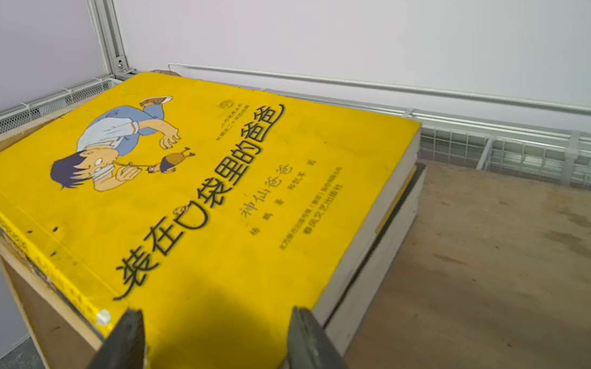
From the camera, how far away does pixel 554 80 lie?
1.114 feet

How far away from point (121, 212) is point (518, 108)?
0.35 metres

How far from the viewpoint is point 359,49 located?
0.41 meters

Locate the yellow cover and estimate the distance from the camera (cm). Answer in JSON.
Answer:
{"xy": [195, 203], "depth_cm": 14.8}

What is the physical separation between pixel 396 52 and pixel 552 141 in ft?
0.47

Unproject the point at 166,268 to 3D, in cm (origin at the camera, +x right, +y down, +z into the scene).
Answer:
(-4.5, 2.7, 12.4)

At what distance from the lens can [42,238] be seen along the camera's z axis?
135mm

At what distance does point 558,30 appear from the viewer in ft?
1.05

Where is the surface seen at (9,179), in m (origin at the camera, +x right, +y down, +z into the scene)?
(-0.153, -0.001, 0.169)

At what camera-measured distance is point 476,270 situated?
0.19 m

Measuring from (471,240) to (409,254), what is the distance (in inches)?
1.23

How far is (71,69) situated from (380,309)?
0.69 m

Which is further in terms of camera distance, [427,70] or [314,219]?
[427,70]

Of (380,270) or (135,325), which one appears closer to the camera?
(135,325)

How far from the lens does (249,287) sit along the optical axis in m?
0.12

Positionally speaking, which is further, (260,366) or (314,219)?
(314,219)

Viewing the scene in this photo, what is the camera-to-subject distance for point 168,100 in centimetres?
22.0

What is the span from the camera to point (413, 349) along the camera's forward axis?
15.7 centimetres
